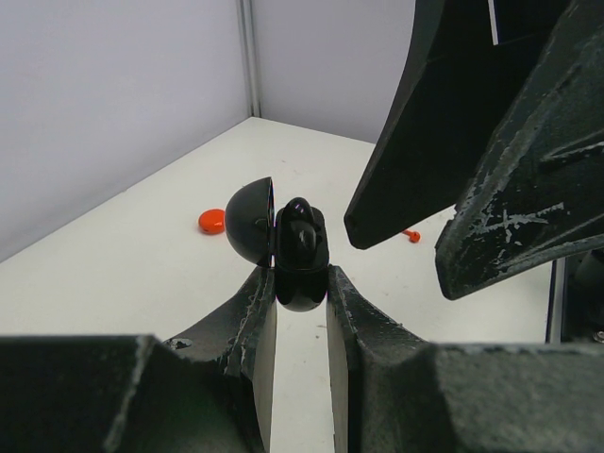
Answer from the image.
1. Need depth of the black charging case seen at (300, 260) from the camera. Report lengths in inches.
Approx. 5.1in
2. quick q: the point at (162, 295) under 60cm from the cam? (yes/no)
Yes
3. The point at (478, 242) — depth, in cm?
Approx. 8.3cm
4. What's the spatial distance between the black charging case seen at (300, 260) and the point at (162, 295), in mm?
Approx. 410mm
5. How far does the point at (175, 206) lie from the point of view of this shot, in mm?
Approx. 649mm
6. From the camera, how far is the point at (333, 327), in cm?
Approx. 9.9cm
